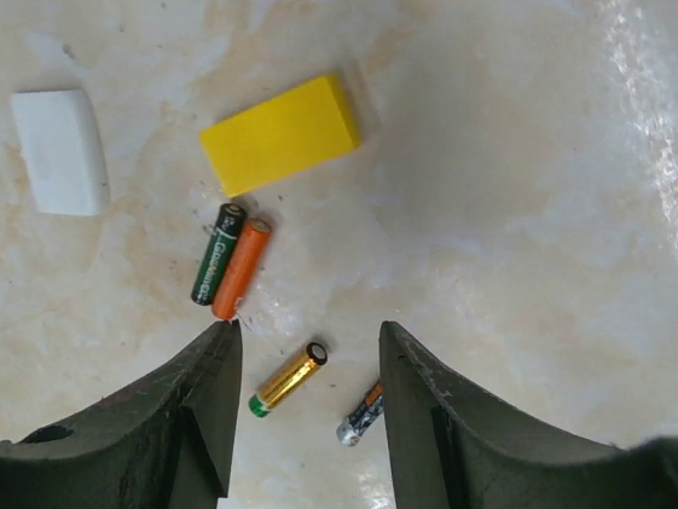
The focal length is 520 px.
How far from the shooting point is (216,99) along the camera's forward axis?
183mm

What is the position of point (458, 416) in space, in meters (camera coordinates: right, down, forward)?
(0.018, 0.025, 0.081)

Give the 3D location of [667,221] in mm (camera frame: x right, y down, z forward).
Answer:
(99, -10, 160)

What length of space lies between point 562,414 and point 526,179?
0.292 feet

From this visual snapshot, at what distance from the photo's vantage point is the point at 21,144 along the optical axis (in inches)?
8.14

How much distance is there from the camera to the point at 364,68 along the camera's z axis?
16.6cm

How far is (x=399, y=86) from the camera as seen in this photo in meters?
0.166

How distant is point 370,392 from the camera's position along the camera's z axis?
0.208 metres

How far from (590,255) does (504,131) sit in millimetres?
49

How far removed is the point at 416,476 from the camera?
9.4 cm

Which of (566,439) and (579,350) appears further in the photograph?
(579,350)

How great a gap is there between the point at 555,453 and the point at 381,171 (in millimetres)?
127

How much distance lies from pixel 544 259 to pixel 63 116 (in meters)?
0.182

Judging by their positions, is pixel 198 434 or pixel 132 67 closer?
pixel 198 434

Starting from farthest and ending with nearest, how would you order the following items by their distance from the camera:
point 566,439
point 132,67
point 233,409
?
point 132,67 → point 233,409 → point 566,439

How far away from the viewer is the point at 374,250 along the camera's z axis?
18.8 cm

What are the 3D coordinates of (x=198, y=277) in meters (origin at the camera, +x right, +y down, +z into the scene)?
(-0.055, 0.009, 0.202)

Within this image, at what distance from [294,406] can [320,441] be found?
2.0 centimetres

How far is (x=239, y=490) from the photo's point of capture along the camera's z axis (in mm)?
252

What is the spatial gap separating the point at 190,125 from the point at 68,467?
6.32 inches

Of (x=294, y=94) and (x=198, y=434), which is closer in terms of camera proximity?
(x=198, y=434)

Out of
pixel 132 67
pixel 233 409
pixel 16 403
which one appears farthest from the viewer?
pixel 16 403

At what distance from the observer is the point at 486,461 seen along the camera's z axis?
57 mm
